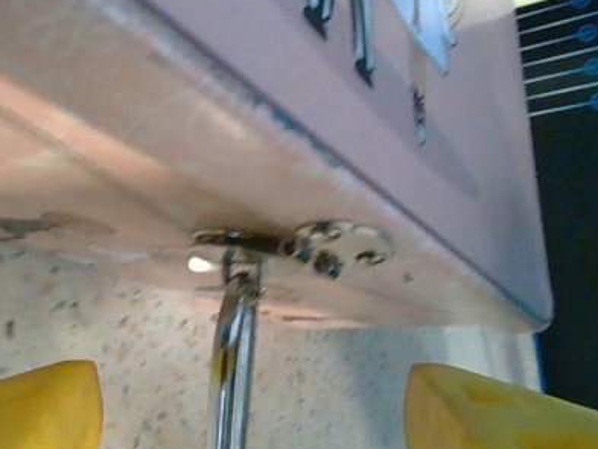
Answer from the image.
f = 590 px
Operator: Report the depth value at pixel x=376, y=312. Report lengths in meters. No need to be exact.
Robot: I'd estimate 0.16 m.
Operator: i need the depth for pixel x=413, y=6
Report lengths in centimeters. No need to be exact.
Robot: About 12 cm.
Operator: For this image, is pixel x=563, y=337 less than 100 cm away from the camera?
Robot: Yes
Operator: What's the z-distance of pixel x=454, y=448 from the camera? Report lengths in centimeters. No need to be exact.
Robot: About 8 cm from the camera.
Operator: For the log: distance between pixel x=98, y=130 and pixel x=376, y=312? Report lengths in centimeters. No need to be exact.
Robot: 11 cm or so.
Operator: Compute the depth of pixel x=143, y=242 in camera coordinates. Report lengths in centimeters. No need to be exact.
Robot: The depth is 11 cm.
